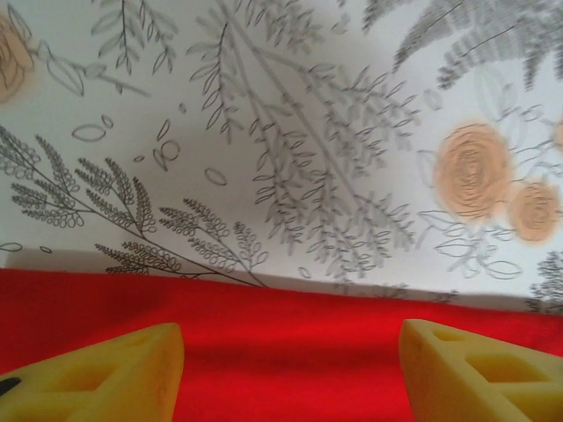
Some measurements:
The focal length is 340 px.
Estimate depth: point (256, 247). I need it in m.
About 0.121 m from the camera.
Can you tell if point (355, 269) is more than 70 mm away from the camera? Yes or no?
Yes
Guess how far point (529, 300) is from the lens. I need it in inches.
Roughly 6.3 in.
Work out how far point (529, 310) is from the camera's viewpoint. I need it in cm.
Somewhere near 16.2 cm.
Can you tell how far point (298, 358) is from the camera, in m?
Close to 0.128 m.
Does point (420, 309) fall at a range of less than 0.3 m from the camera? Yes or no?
Yes
